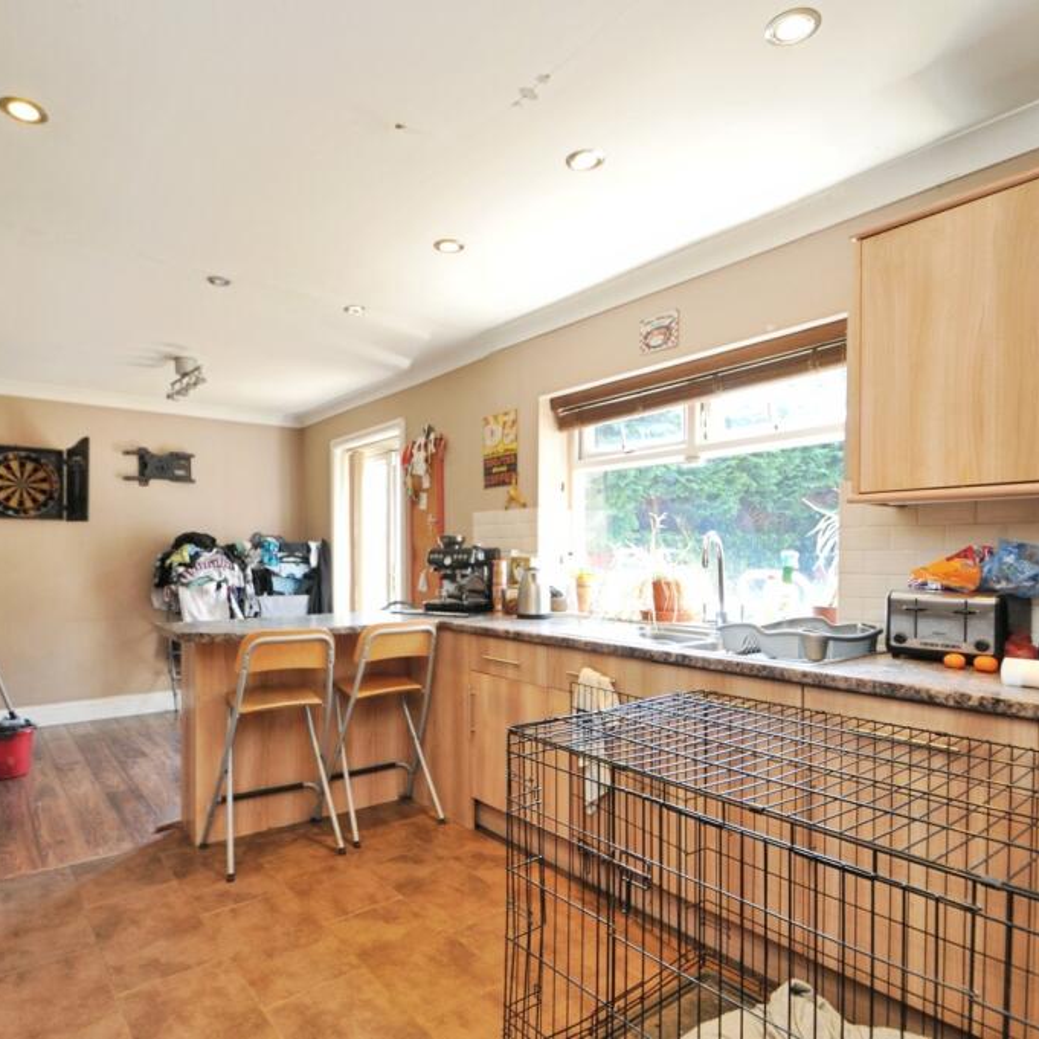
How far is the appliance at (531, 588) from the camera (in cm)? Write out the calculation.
Edge pixels: (533, 565), (533, 618)
Actual size: about 24.7 cm
Size in the image = 618 - 565 = 53 px
Focal length: about 650 px
Depth = focal length * actual size / size in the image = 650 * 24.7 / 53 = 302.9 cm
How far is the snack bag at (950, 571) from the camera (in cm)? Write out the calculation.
Edge pixels: (911, 570), (983, 576)
Actual size: about 20.3 cm
Size in the image = sqrt((983 - 911)^2 + (576 - 570)^2) = 72 px
Depth = focal length * actual size / size in the image = 650 * 20.3 / 72 = 183.3 cm
